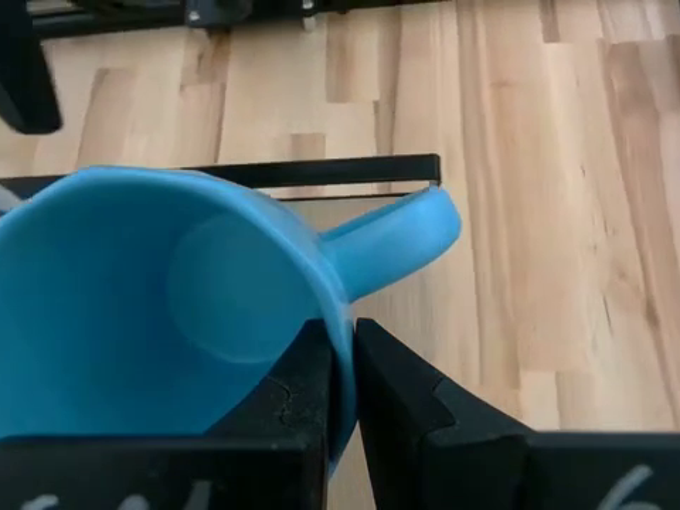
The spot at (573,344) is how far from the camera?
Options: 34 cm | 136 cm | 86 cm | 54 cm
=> 34 cm
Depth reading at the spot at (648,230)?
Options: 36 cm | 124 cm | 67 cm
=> 36 cm
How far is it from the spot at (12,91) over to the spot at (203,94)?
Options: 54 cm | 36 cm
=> 36 cm
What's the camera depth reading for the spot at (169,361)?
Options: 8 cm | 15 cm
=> 15 cm
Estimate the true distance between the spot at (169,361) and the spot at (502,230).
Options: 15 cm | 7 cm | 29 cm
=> 29 cm
